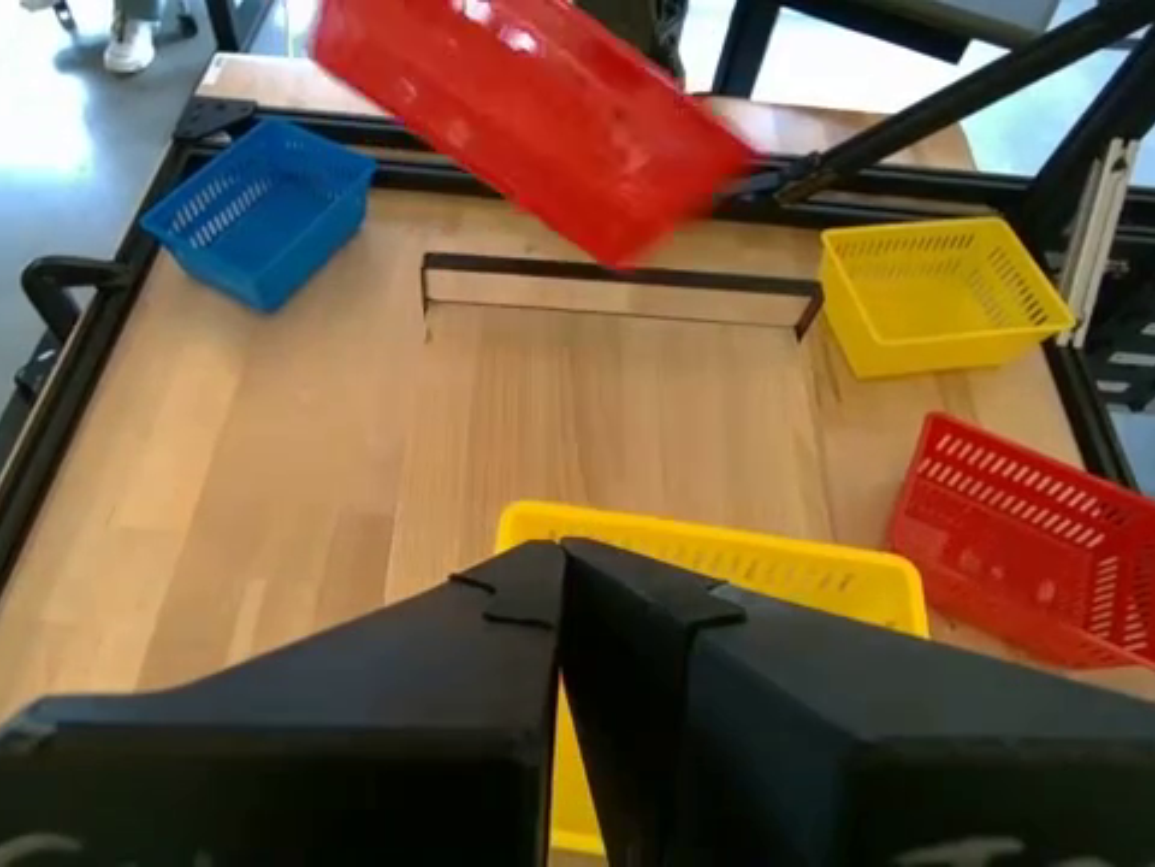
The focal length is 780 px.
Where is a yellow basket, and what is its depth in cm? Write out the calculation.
Position in the image: (944, 302)
Edge pixels: (826, 305), (1051, 285)
Size in the image = √((1051 - 826)² + (305 - 285)²) = 226 px
Actual size ≈ 17.2 cm
Distance from the camera = focal length · actual size / size in the image = 780 · 17.2 / 226 = 59.4 cm
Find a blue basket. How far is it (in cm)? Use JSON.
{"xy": [258, 217], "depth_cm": 68.5}
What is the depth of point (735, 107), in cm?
80.0
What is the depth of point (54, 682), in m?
0.451
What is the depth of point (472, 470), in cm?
54.5
